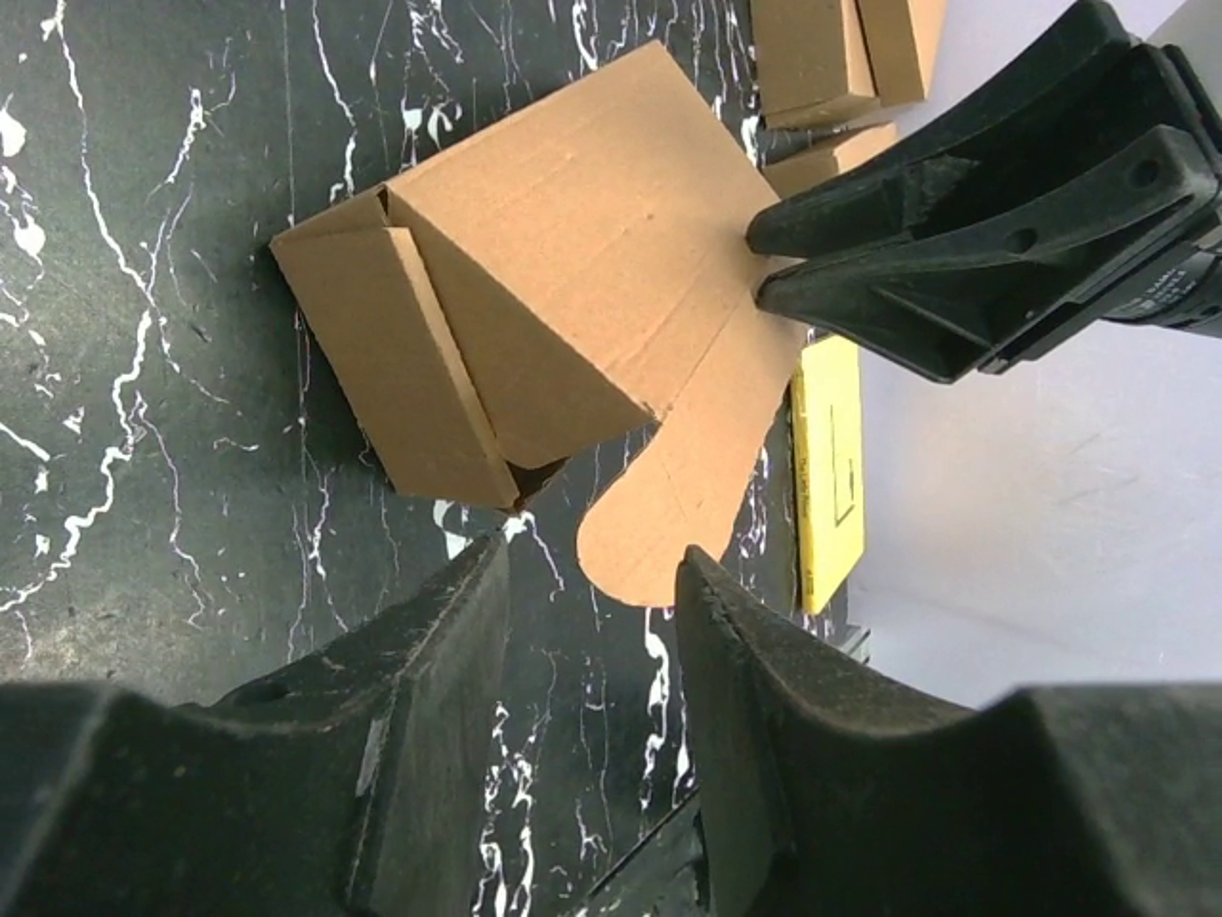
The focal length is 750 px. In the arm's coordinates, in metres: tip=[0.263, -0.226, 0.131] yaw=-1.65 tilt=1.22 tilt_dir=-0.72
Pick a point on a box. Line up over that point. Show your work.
Box: at (537, 297)
Going straight down, the gripper lands at: (243, 525)
Error right in the picture ≈ 0.032 m
Error up in the picture ≈ 0.062 m
Picture right, in the arm's axes = (cos(yaw), sin(yaw)) = (cos(-1.65), sin(-1.65)) = (-0.079, -0.997)
Picture up, in the arm's axes = (-sin(yaw), cos(yaw)) = (0.997, -0.079)
Move = error right × picture right + error up × picture up = 0.032 × (-0.079, -0.997) + 0.062 × (0.997, -0.079) = (0.059, -0.037) m
Target = tip + move = (0.263, -0.226) + (0.059, -0.037) = (0.322, -0.263) m
Distance to move = √(0.059² + (-0.037)²) = 0.070 m
Lined up before moving (within 0.02 m)? 0.070 ≥ 0.02, so no
